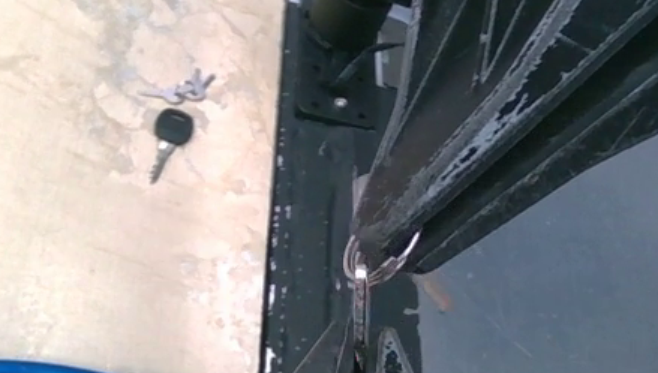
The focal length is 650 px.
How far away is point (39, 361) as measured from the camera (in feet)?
1.246

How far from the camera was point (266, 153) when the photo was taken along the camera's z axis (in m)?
0.510

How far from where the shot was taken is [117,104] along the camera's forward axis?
49.0 cm

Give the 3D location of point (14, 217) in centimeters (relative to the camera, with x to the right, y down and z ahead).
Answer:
(-19.4, 2.0, 42.1)

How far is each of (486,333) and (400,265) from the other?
382 mm

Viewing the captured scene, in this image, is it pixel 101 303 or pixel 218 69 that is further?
pixel 218 69

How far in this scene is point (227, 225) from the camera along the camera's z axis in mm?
466

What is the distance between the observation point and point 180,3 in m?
0.563

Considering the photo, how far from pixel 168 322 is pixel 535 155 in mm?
347

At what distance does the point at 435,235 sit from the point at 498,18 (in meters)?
0.041

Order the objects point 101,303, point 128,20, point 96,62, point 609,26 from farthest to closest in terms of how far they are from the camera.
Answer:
point 128,20
point 96,62
point 101,303
point 609,26

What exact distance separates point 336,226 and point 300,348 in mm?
101

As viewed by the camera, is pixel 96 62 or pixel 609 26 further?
pixel 96 62

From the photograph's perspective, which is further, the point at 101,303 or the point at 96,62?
the point at 96,62

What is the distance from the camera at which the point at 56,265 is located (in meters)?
0.413

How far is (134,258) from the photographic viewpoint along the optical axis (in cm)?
43.1

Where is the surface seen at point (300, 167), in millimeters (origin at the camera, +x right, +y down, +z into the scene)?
(-21, -14, 508)

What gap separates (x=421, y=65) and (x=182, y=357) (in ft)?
1.059

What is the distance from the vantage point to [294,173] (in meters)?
0.503

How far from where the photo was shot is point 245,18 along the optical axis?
57.8cm

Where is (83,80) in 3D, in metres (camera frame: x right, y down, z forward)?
(-0.175, -0.076, 0.492)

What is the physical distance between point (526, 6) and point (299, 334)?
35.1 cm

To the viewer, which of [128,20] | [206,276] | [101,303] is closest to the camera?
[101,303]
